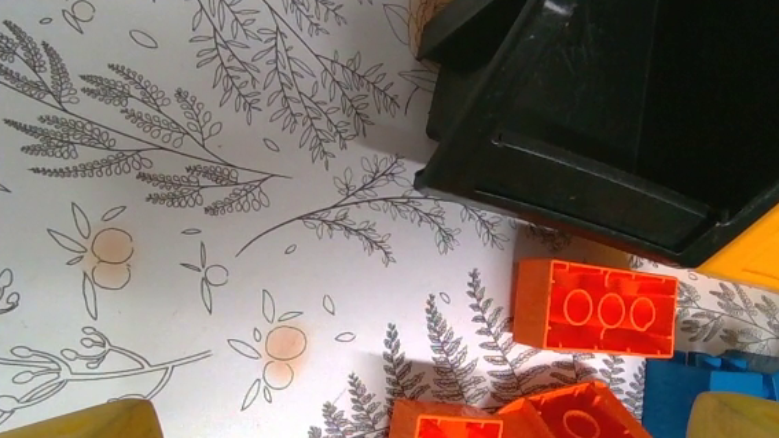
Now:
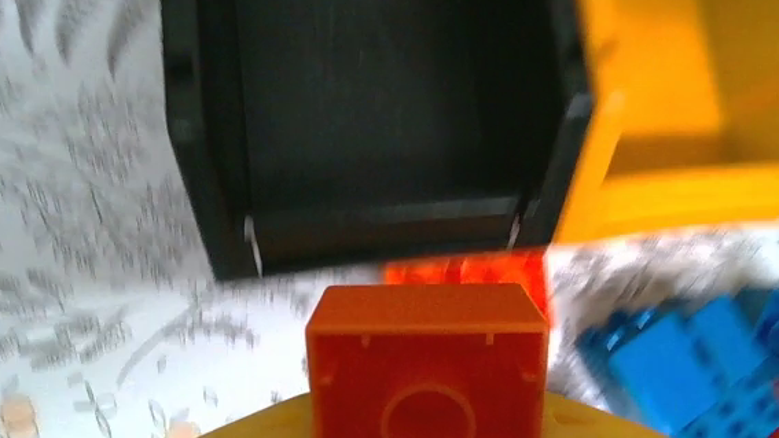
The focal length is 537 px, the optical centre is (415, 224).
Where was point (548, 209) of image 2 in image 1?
[730, 232]
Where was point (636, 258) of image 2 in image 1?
[715, 308]
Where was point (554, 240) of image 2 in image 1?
[700, 268]
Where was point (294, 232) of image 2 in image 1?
[529, 163]
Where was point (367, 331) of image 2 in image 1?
moved
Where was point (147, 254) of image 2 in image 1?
[313, 127]
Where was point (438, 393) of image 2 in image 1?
moved
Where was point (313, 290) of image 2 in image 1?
[459, 231]
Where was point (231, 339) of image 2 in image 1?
[368, 252]
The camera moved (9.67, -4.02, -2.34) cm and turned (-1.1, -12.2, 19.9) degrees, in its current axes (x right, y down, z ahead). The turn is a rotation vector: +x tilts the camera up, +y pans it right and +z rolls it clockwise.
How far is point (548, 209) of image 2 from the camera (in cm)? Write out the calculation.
In image 1: (730, 232)
Lens distortion: small
With the camera's turn undone = (730, 232) rotated by (1.1, 12.2, -19.9) degrees = (885, 74)
Disparity in x = 885 - 548 = 337 px
Pixels from centre = 885 - 415 = 470 px
Depth = (focal length * move right - pixels from centre * move ahead) / disparity = (537 * 9.67 - 470 * (-2.34)) / 337 = (5192.79 - (-1099.8)) / 337 = 6292.59 / 337 = 18.7 cm
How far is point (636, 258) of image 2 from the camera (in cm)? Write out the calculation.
In image 1: (715, 308)
Lens distortion: small
With the camera's turn undone = (715, 308) rotated by (1.1, 12.2, -19.9) degrees = (897, 164)
Disparity in x = 897 - 636 = 261 px
Pixels from centre = 897 - 415 = 482 px
Depth = (focal length * move right - pixels from centre * move ahead) / disparity = (537 * 9.67 - 482 * (-2.34)) / 261 = (5192.79 - (-1127.88)) / 261 = 6320.67 / 261 = 24.2 cm
